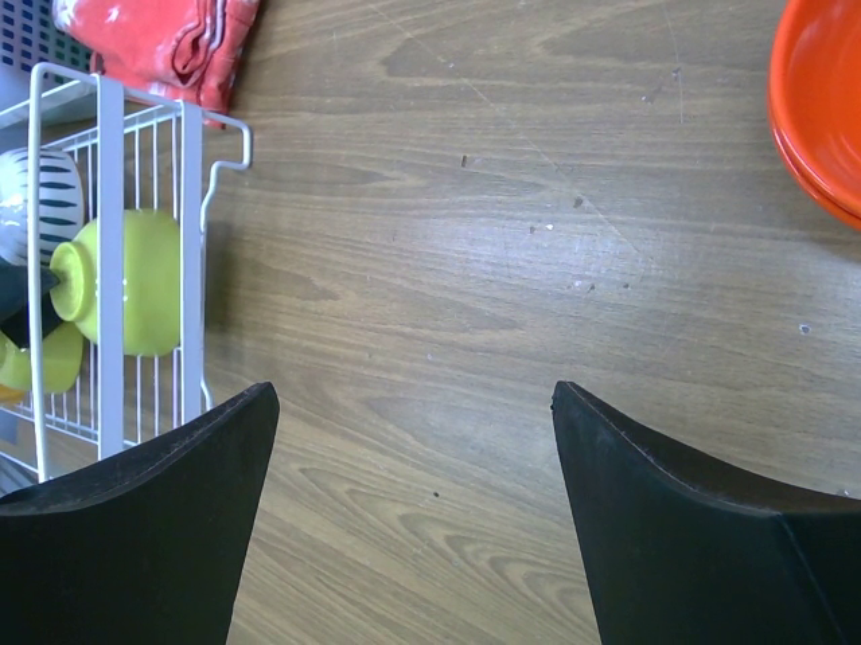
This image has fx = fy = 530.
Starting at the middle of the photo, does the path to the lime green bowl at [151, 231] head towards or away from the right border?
away from

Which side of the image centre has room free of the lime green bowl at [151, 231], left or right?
right

